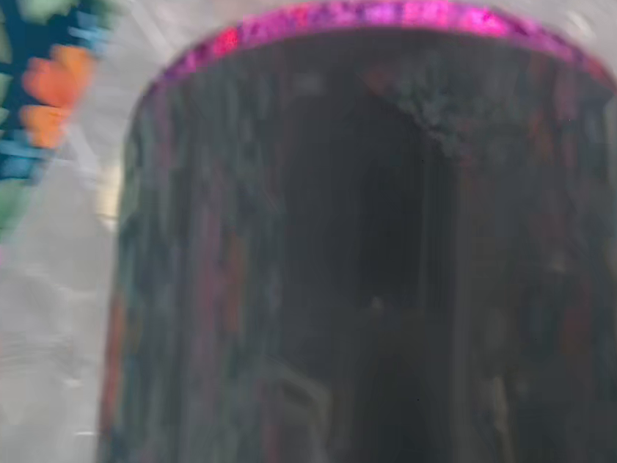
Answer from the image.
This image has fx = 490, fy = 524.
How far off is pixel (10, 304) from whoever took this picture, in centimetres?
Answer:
The camera is 36.6 centimetres from pixel (10, 304).
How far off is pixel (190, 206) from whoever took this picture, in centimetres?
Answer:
The camera is 6.6 centimetres from pixel (190, 206).
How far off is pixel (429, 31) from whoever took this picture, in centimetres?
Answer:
The camera is 6.4 centimetres from pixel (429, 31).
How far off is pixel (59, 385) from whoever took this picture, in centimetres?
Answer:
The camera is 31.9 centimetres from pixel (59, 385).
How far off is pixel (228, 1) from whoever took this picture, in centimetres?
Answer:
The camera is 46.6 centimetres from pixel (228, 1).
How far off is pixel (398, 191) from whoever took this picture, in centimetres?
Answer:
The camera is 5.7 centimetres from pixel (398, 191).
